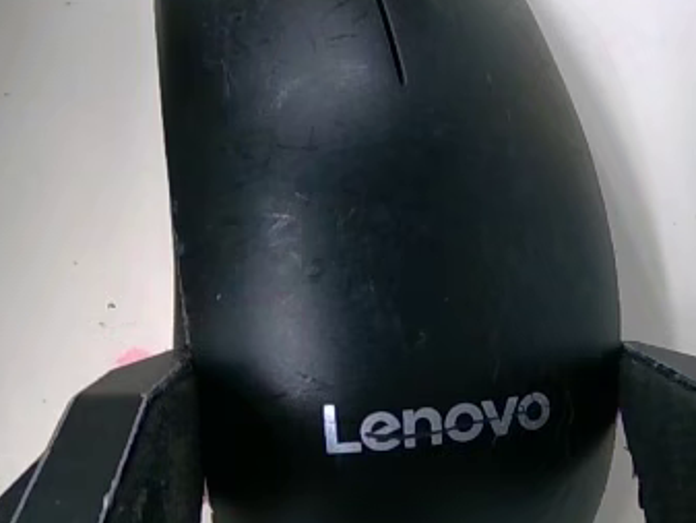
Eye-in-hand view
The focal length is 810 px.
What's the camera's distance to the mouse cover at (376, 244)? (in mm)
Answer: 99 mm
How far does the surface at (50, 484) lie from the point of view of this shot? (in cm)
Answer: 6.5 cm
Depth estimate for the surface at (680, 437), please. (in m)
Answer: 0.085 m
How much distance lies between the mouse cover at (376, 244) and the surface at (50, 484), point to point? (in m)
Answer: 0.048 m
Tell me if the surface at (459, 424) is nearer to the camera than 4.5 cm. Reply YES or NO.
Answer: NO
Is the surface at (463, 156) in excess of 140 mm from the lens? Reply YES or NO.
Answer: NO
